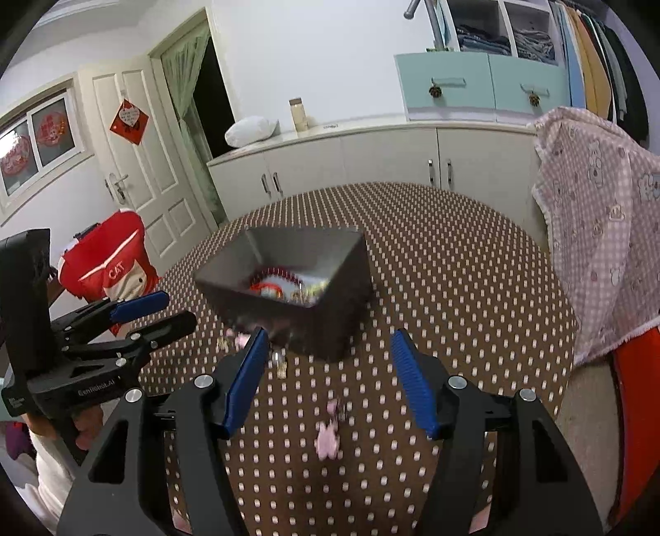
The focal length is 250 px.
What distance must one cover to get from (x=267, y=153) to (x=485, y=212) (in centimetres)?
99.6

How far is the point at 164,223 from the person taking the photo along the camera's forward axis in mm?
1725

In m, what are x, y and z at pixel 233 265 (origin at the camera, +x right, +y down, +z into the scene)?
(-0.104, -0.004, 0.265)

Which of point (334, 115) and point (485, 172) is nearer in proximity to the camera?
point (485, 172)

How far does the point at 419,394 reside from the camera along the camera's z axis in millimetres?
75

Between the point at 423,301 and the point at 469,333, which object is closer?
the point at 469,333

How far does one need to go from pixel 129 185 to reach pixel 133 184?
0.039m

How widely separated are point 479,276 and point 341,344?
0.511 ft

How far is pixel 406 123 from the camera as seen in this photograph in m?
0.803

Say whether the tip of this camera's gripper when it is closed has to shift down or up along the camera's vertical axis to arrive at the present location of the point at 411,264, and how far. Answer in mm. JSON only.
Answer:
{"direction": "up", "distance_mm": 42}

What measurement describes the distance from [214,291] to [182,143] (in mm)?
2373

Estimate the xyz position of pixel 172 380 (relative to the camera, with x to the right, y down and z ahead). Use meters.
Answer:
(-0.154, 0.110, 0.199)

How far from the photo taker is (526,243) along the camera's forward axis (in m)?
0.238

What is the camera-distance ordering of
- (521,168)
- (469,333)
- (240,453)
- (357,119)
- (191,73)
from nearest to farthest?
(240,453) → (469,333) → (521,168) → (357,119) → (191,73)

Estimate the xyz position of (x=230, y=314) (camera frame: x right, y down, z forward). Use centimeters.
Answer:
(-9.0, 4.2, 22.0)

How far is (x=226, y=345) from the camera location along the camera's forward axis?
227 millimetres

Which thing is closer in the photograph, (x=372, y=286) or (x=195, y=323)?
(x=195, y=323)

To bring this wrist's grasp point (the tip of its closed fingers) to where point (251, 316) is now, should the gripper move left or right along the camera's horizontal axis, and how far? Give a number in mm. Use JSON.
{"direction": "left", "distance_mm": 65}

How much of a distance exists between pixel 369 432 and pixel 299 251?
0.601ft

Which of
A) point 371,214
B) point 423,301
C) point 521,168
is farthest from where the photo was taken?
point 521,168

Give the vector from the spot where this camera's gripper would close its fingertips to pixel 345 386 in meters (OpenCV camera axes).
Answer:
(0.011, 0.049, 0.044)

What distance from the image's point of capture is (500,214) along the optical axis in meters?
0.306

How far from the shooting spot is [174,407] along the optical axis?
0.062 meters

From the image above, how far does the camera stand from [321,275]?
0.885 ft

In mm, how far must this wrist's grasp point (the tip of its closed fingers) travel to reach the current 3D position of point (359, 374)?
68

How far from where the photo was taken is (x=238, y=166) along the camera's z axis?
1.140 meters
